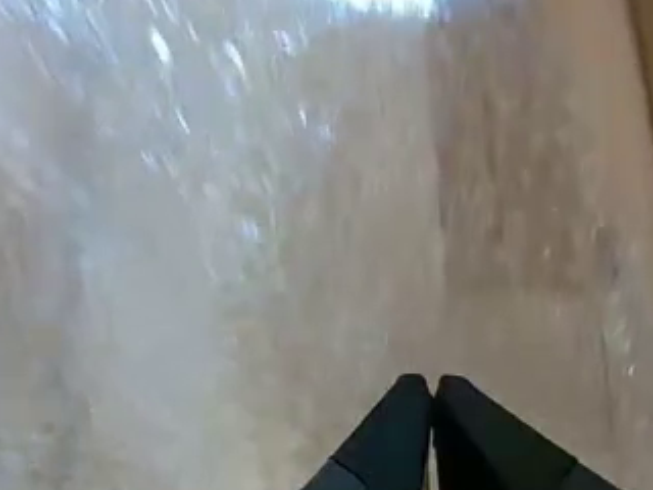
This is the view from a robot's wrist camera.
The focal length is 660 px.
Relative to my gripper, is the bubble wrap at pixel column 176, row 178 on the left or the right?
Left.
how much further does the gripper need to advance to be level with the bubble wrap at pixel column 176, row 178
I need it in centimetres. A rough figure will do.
5 centimetres.
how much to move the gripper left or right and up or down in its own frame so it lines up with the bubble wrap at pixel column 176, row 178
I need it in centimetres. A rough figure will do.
Left: 6 centimetres, up: 3 centimetres.
